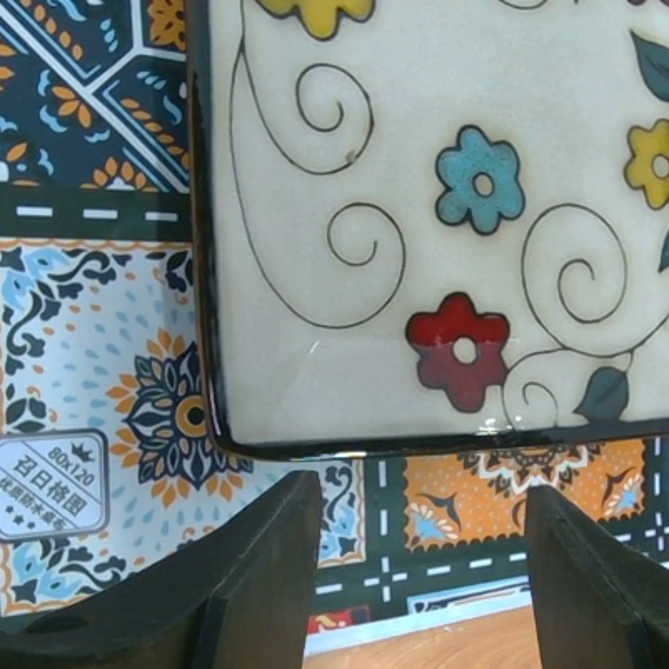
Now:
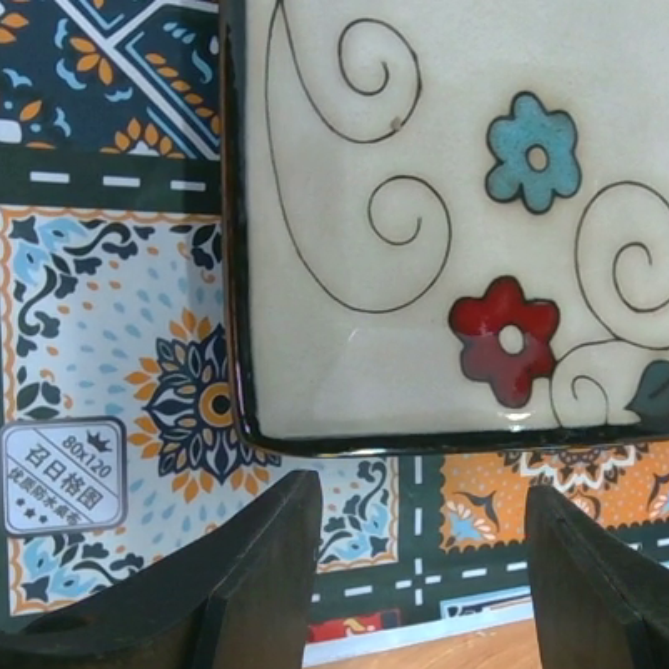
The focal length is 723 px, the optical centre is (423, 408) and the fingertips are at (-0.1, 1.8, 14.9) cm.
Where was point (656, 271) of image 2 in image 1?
[599, 284]
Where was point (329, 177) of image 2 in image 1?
[290, 206]
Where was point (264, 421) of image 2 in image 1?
[235, 429]
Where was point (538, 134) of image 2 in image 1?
[483, 163]
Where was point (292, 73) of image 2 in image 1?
[254, 113]
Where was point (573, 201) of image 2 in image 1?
[517, 222]
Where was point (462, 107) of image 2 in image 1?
[412, 140]
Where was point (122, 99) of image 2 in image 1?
[100, 140]
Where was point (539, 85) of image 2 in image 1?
[482, 119]
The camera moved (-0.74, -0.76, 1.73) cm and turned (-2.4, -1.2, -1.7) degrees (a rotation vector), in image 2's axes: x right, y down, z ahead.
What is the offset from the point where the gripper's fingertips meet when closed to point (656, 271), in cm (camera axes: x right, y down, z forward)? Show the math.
In image 1: (599, 284)
Lens distortion: small
With the camera's turn undone = (599, 284) rotated by (2.4, 1.2, 1.7) degrees = (621, 257)
Disparity in x = 621 - 656 = -35 px
Pixels from centre = 621 - 423 = 198 px
Depth = (focal length * move right - pixels from centre * move ahead) / disparity = (723 * (-0.74) - 198 * 1.73) / (-35) = (-535.02 - 342.54) / (-35) = -877.56 / (-35) = 25.1 cm
Right of the camera = (x - centre x) * depth / focal length = (656 - 423) * 25.1 / 723 = 8.1 cm
Down from the camera = (y - centre y) * depth / focal length = (271 - 408) * 25.1 / 723 = -4.8 cm
From the fingertips = (right, down, depth) - fingertips = (8.1, -4.8, 25.1) - (-0.1, 1.8, 14.9) = (8.2, -6.6, 10.2) cm
Is that point where the fingertips would close? no
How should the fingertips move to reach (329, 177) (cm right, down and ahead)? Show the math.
In image 1: (290, 206)
Lens distortion: small
With the camera's turn undone = (290, 206) rotated by (2.4, 1.2, 1.7) degrees = (311, 170)
Disparity in x = 311 - 329 = -18 px
Pixels from centre = 311 - 423 = -112 px
Depth = (focal length * move right - pixels from centre * move ahead) / disparity = (723 * (-0.74) - (-112) * 1.73) / (-18) = (-535.02 - (-193.76)) / (-18) = -341.26 / (-18) = 19.0 cm
Right of the camera = (x - centre x) * depth / focal length = (329 - 423) * 19.0 / 723 = -2.5 cm
Down from the camera = (y - centre y) * depth / focal length = (177 - 408) * 19.0 / 723 = -6.1 cm
From the fingertips = (right, down, depth) - fingertips = (-2.5, -6.1, 19.0) - (-0.1, 1.8, 14.9) = (-2.4, -7.9, 4.1) cm
Is that point where the fingertips would close? no
